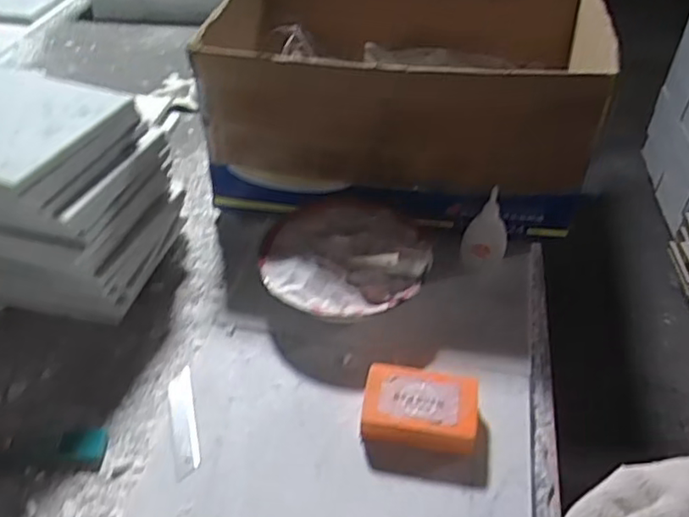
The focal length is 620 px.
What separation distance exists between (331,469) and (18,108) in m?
0.420

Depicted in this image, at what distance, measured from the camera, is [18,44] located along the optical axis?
1.115 m

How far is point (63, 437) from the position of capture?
1.760 feet

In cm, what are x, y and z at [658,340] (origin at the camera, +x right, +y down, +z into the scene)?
(83.8, 21.9, 166.6)

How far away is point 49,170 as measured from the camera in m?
0.505

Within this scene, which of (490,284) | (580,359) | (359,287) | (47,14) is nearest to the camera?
(359,287)

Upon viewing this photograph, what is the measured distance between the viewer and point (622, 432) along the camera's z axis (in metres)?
1.508

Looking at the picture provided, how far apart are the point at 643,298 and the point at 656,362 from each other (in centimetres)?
18.5

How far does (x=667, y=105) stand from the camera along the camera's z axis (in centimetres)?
177.0

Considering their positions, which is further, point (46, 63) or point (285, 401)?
point (46, 63)

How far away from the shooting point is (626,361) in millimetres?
1631

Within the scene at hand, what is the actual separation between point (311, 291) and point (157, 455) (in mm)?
191

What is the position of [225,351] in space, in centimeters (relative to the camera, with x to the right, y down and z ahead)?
(-11.2, 8.7, 58.5)

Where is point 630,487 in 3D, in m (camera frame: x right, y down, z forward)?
(0.168, 0.135, 0.367)

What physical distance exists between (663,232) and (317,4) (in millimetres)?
1423

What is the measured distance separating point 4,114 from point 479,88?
1.406ft

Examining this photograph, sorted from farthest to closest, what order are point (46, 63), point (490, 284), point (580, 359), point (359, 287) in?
point (580, 359), point (46, 63), point (490, 284), point (359, 287)

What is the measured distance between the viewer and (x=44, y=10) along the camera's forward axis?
1.221 meters

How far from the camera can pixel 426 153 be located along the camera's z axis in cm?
62.9

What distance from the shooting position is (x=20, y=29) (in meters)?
1.170

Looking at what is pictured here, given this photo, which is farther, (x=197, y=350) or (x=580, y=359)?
(x=580, y=359)

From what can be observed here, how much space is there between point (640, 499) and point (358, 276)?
30.8 cm
